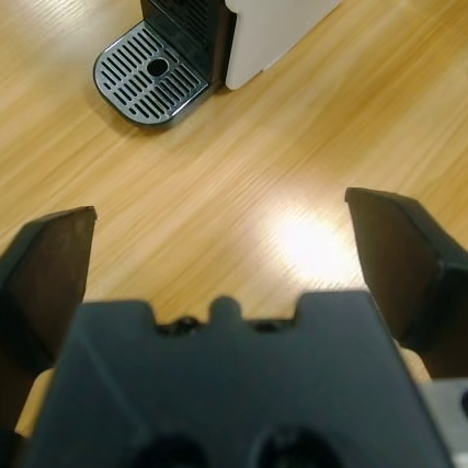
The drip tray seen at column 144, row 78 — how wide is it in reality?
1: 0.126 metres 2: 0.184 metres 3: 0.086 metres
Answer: 3: 0.086 metres
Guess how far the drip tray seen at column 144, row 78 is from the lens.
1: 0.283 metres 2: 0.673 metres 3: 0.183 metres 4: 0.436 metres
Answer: 1: 0.283 metres
